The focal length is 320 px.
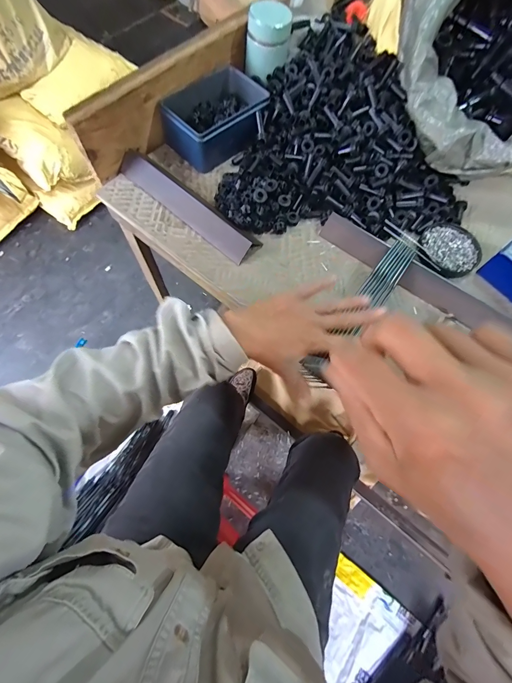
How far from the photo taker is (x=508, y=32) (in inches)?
18.81

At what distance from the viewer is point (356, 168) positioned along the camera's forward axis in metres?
0.48

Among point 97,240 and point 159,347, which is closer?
point 159,347

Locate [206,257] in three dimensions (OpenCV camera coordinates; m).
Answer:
(-0.068, -0.115, 0.442)

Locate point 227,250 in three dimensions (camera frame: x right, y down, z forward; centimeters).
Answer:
(-3.8, -12.5, 44.0)

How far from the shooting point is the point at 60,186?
1371 millimetres

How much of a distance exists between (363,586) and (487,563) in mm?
1097

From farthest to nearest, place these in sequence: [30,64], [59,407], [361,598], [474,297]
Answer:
[30,64] > [361,598] > [474,297] > [59,407]

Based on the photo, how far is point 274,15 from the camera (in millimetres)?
487

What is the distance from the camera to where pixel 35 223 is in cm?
149.3

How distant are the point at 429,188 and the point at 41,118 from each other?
5.431 feet

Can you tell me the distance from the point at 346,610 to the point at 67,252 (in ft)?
5.58

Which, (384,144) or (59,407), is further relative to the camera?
(384,144)

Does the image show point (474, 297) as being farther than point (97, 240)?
No

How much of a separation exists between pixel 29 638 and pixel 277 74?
70.9 centimetres

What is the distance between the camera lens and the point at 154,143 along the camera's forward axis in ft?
1.69

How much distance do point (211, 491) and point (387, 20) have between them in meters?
0.80

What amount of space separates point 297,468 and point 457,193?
533mm

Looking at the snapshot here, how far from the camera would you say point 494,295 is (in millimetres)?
462

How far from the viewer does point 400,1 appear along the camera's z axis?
466 mm

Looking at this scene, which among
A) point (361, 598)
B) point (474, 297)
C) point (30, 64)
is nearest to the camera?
point (474, 297)

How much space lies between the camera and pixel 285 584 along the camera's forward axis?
0.45 metres

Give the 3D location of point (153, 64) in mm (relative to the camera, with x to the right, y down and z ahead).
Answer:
(-139, -377, 437)
